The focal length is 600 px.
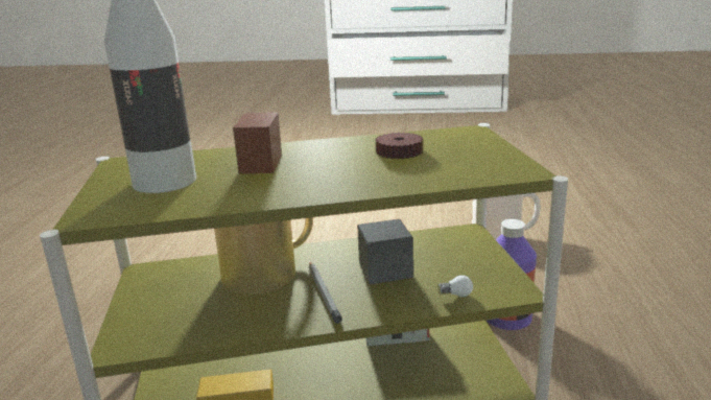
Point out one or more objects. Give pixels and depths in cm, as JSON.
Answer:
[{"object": "block", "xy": [235, 392], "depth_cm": 67.3}, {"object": "pencil", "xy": [325, 293], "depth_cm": 63.1}, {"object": "gear", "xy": [399, 145], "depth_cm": 63.0}]

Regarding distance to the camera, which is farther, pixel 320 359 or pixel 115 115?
pixel 115 115

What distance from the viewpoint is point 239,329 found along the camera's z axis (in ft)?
1.949

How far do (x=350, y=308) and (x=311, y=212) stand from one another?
13.7 cm

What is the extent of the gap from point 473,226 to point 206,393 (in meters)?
0.383

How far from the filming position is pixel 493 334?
0.787 meters

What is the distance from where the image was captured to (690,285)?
2.932ft

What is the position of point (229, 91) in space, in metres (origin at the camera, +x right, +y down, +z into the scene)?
(-0.490, -0.423, 2.357)

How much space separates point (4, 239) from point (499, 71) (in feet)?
4.270

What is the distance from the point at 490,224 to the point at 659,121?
100.9cm

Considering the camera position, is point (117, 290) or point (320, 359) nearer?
point (117, 290)

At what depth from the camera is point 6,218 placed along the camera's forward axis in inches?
49.79

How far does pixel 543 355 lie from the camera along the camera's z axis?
0.630 meters

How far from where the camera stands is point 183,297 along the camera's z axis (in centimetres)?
65.6

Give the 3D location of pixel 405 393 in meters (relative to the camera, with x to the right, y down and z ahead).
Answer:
(0.058, 0.222, 0.693)

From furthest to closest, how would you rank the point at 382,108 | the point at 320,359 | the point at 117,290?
the point at 382,108 > the point at 320,359 > the point at 117,290

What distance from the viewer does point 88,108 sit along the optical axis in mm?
2184

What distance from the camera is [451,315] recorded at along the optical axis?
0.597m
